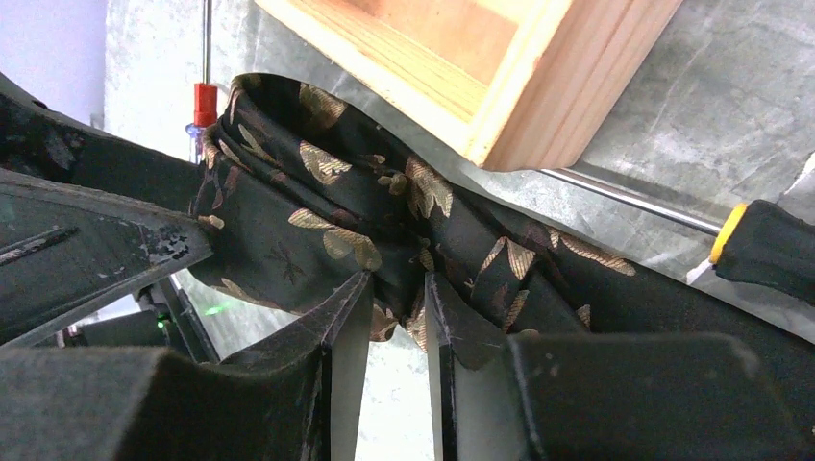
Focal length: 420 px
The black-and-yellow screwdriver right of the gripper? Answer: Yep.
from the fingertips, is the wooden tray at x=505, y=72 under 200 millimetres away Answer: Yep.
